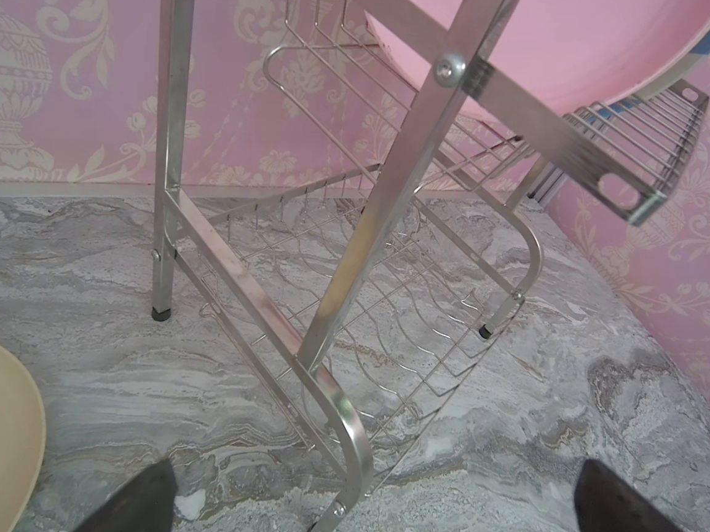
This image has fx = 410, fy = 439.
From the camera, the spot at pixel <704, 361> is more distant than the spot at pixel <98, 333> by 301 millimetres.
From the spot at pixel <33, 19> to the spot at pixel <704, 361> it is 985 millimetres.
Comparing the spot at pixel <102, 258> and the spot at pixel <592, 381>, the smaller distance from the camera belongs to the spot at pixel <102, 258>.
